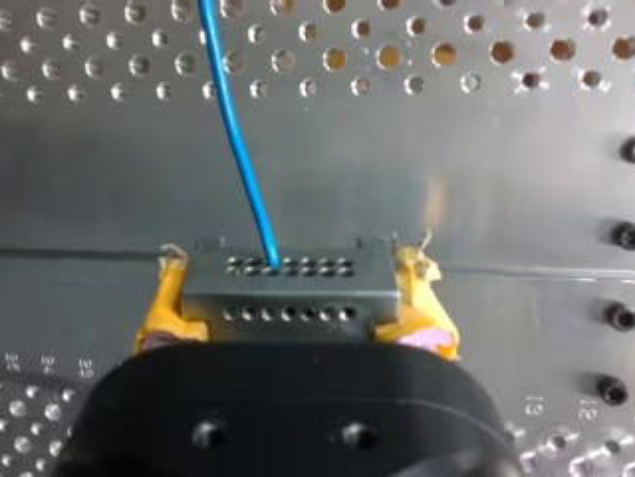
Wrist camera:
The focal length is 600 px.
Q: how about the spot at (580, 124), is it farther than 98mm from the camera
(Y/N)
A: Y
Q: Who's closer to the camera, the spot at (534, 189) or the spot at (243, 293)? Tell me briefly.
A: Pretty sure it's the spot at (243, 293).
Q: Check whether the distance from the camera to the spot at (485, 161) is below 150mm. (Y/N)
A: N
